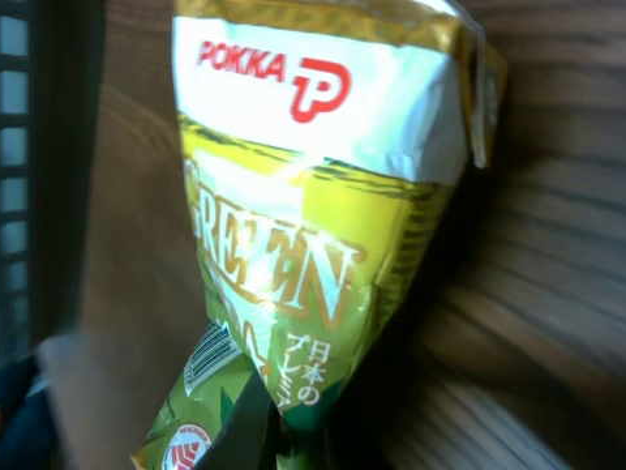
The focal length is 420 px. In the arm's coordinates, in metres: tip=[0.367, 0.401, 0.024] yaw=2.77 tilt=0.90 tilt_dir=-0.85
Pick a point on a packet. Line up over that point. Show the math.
Packet: pixel (341, 93)
Going straight down, the gripper lands at: (383, 355)
Gap right in the image ≈ 0.027 m (as if seen from straight overhead; perspective puts the point's pixel left of the landing spot)
Gap up in the image ≈ 0.057 m
Image right, in the arm's axes = (cos(yaw), sin(yaw)) = (cos(2.77), sin(2.77)) = (-0.932, 0.363)
Image up, in the arm's axes = (-sin(yaw), cos(yaw)) = (-0.363, -0.932)
Move = gap right × image right + gap up × image up = 0.027 × (-0.932, 0.363) + 0.057 × (-0.363, -0.932) = (-0.046, -0.043) m
New position = tip + move = (0.367, 0.401) + (-0.046, -0.043) = (0.321, 0.358) m
Length of the move = √((-0.046)² + (-0.043)²) = 0.063 m
Lined up to begin with (within 0.02 m)? 0.063 ≥ 0.02, so no
